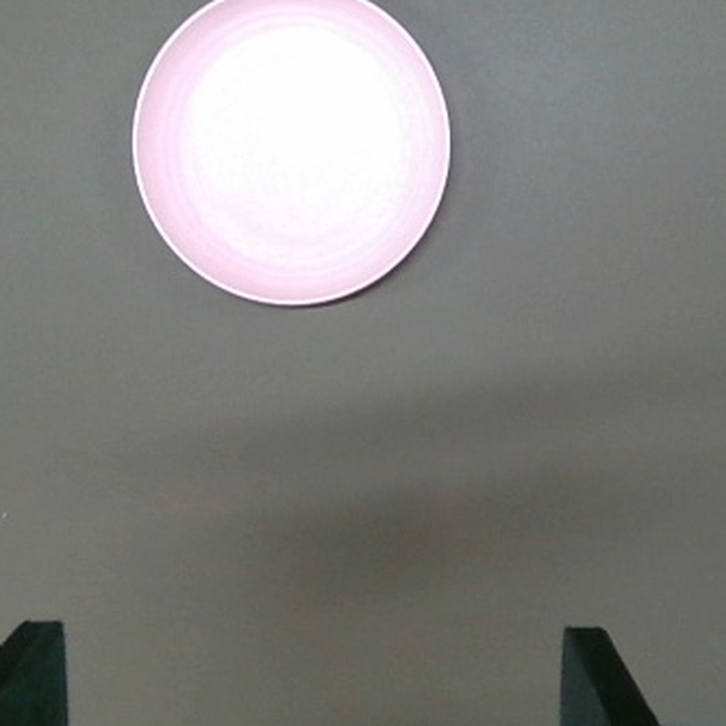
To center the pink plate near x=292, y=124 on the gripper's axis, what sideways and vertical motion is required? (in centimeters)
Move 3.9 cm left and 15.5 cm up.

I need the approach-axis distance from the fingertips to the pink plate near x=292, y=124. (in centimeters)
38.2 cm ahead.

